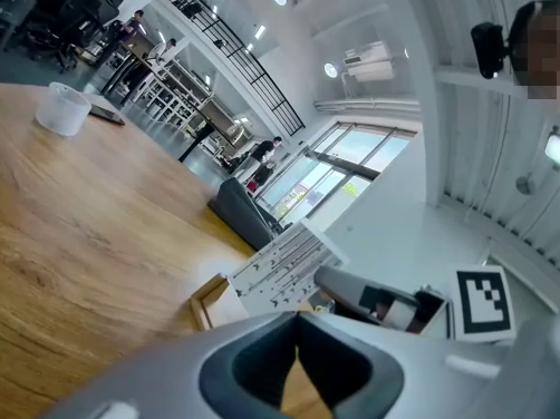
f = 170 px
To fit around the card, the fingers should spread 86 millimeters.
Based on the photo, the length of the card is estimated at 137 millimeters.
From the card at pixel x=282, y=264 to the holder at pixel x=205, y=301 it is 124 millimeters.
The range from the camera to the holder is 212 millimeters.
